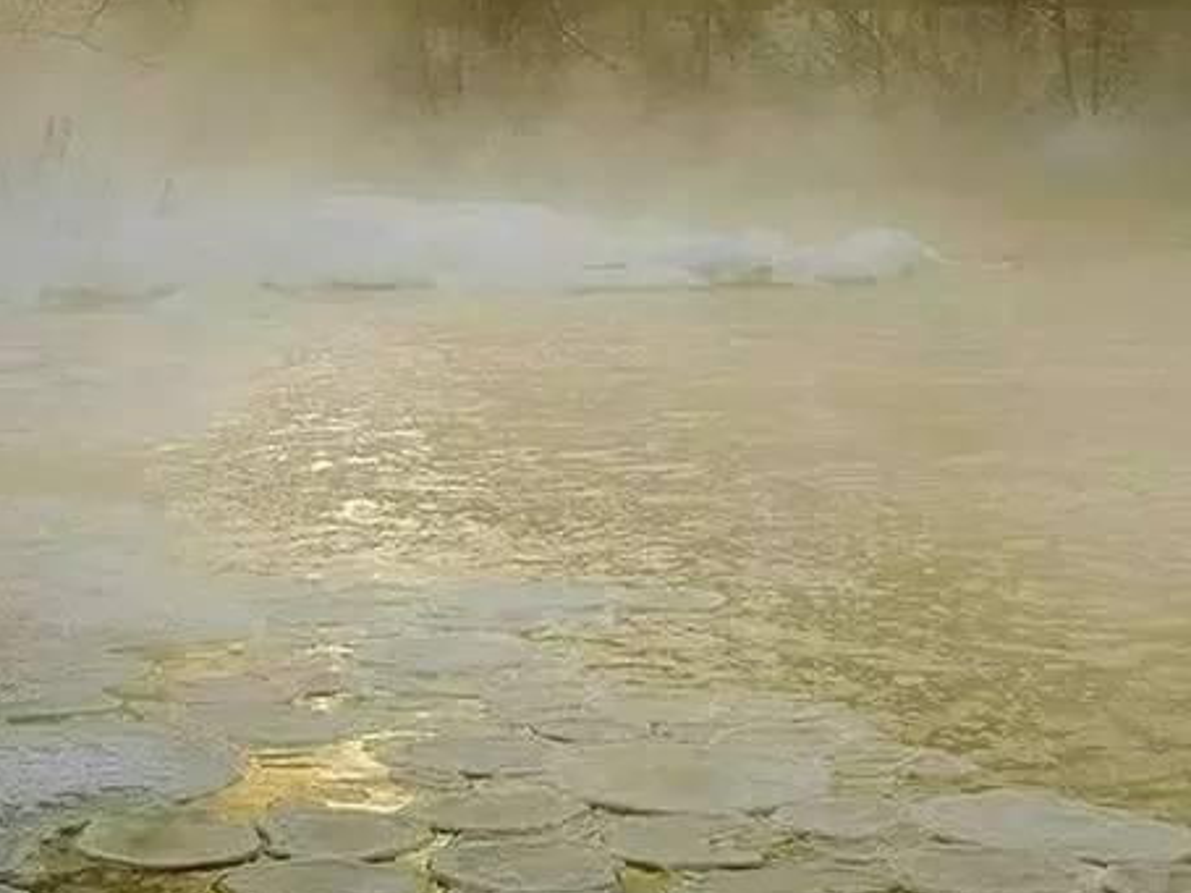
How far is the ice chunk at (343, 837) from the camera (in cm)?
361.9
